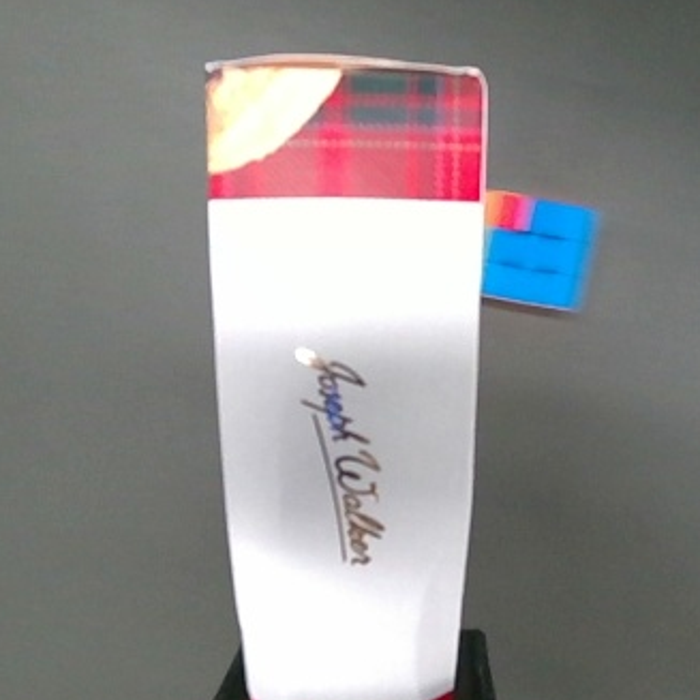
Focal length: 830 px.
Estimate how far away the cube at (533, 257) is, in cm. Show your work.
Real size ≈ 5.7 cm
Edges: (524, 305), (544, 200)
Size in the image = √((544 - 524)² + (305 - 200)²) = 107 px
Depth = focal length · real size / size in the image = 830 · 5.7 / 107 = 44.2 cm
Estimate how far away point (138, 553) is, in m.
0.54
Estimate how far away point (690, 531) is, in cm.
54.0
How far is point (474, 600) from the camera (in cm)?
54.8
